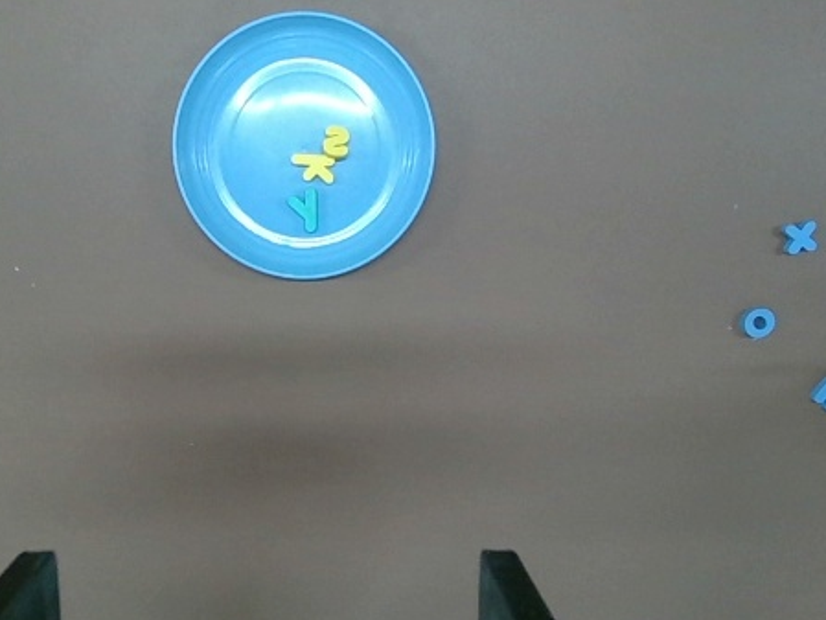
In gripper coordinates, how is the blue plate at (304, 124) offset from the fingertips? I need it in m. -> 0.000 right, 0.161 up and 0.401 forward
